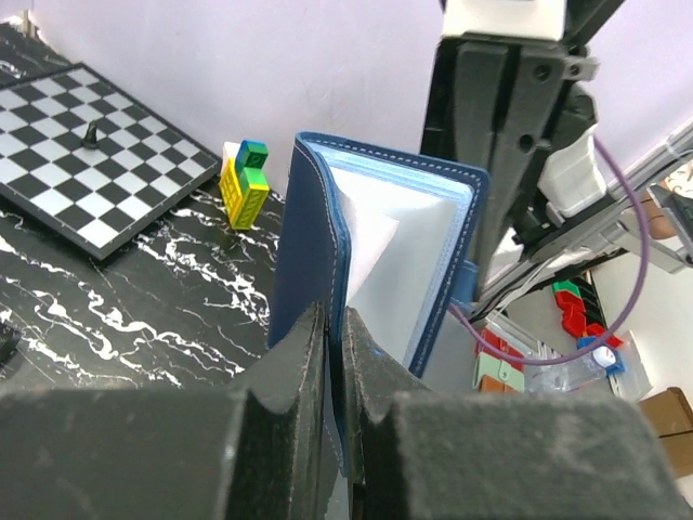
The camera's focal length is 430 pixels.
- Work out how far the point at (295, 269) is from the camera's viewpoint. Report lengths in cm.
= 16.2
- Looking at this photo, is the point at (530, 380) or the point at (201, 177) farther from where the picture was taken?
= point at (530, 380)
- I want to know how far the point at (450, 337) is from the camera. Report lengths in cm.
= 81.9
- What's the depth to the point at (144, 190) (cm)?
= 64.1
